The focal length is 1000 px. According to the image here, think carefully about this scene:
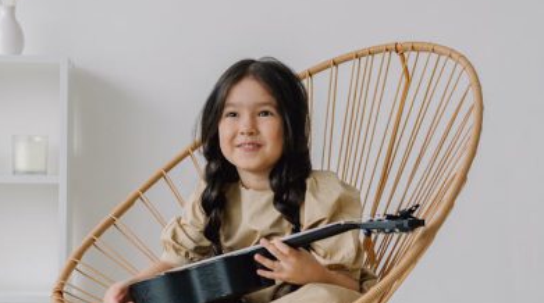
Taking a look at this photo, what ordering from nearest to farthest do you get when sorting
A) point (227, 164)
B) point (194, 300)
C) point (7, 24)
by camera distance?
point (194, 300)
point (227, 164)
point (7, 24)

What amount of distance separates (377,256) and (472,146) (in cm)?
35

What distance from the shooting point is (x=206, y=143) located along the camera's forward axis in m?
1.89

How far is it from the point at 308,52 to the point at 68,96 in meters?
0.62

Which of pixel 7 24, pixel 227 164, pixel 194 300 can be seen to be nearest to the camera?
pixel 194 300

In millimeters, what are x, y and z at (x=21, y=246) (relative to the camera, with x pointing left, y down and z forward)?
(631, 240, 2492)

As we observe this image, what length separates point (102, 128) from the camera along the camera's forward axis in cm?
252

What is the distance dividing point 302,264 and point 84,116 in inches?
44.5

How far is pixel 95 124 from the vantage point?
2.52m

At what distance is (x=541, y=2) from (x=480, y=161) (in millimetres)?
448

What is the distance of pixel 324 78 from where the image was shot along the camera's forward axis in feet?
8.44

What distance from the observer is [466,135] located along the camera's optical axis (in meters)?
2.48

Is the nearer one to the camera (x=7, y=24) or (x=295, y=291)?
(x=295, y=291)

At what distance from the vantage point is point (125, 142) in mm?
2524

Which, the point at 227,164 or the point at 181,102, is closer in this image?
the point at 227,164

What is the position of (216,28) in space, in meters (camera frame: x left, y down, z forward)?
(0.14, -0.32, 2.56)

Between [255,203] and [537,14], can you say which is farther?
[537,14]

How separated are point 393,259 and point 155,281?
0.50m

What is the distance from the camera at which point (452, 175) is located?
1763 mm

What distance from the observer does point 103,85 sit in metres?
2.52

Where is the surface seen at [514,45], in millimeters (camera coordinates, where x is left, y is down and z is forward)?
(-625, -275, 2622)

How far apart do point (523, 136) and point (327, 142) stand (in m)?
0.52

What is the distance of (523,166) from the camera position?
2.61 m
